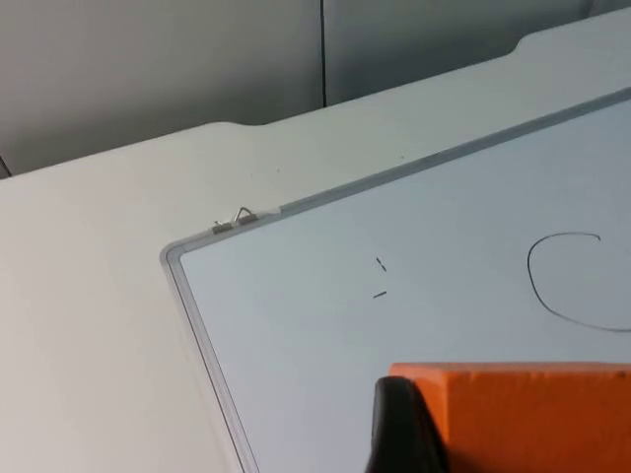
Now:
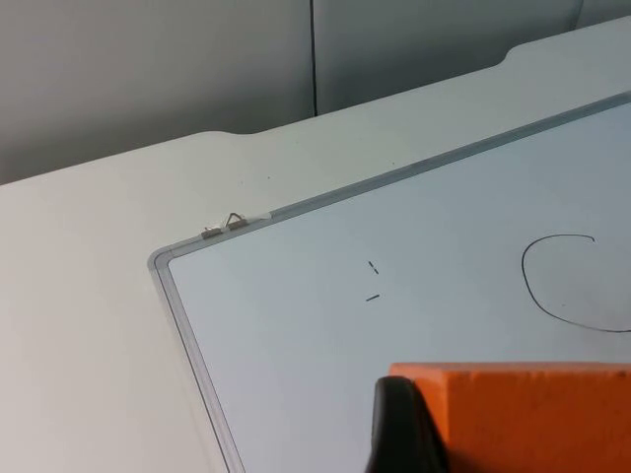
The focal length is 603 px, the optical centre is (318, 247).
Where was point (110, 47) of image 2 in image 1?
[121, 40]
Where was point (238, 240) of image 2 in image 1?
[248, 235]
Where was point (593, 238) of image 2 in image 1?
[598, 237]
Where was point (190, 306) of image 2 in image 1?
[202, 302]
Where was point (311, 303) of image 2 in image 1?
[319, 299]
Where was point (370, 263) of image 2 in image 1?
[377, 259]
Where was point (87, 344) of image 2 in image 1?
[102, 338]
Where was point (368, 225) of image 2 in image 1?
[376, 221]
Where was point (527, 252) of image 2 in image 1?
[533, 251]
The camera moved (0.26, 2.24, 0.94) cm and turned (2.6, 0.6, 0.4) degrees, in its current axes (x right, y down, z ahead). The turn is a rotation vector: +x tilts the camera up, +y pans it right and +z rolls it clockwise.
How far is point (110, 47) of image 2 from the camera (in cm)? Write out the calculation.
Same point in image 1: (121, 40)
Lens distortion: small
Without the rotation = (121, 40) rotated by (-2.6, -0.6, -0.4) degrees = (116, 71)
Disparity in y = 71 - 47 = 24 px
Pixels from centre = 71 - 247 = -176 px
Depth = (focal length * move down - pixels from centre * move ahead) / disparity = (603 * 2.24 - (-176) * 0.94) / 24 = (1350.72 - (-165.44)) / 24 = 1516.16 / 24 = 63.2 cm
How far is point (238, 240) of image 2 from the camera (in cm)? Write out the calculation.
Same point in image 1: (248, 235)
Lens distortion: small
Without the rotation = (248, 235) rotated by (-2.6, -0.6, -0.4) degrees = (242, 263)
Disparity in y = 263 - 240 = 23 px
Pixels from centre = 263 - 247 = 16 px
Depth = (focal length * move down - pixels from centre * move ahead) / disparity = (603 * 2.24 - 16 * 0.94) / 23 = (1350.72 - 15.04) / 23 = 1335.68 / 23 = 58.1 cm
